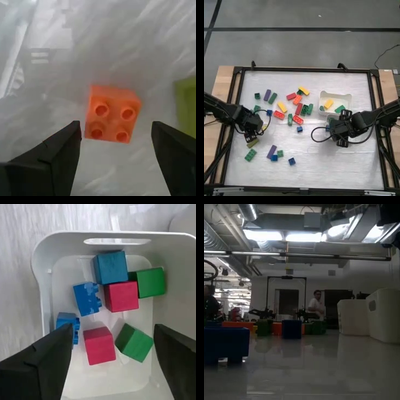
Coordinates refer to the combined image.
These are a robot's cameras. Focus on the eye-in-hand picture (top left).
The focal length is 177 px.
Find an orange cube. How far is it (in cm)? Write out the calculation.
Position in the image: (111, 114)
Edge pixels: (88, 110), (136, 118)
Span in the image = √((136 - 88)² + (118 - 110)²) = 49 px
Real span ≈ 3.0 cm
Depth = focal length × real span / span in the image = 177 × 3.0 / 49 = 10.8 cm
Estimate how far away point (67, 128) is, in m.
0.094
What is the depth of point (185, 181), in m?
0.070
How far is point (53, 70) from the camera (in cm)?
11.9
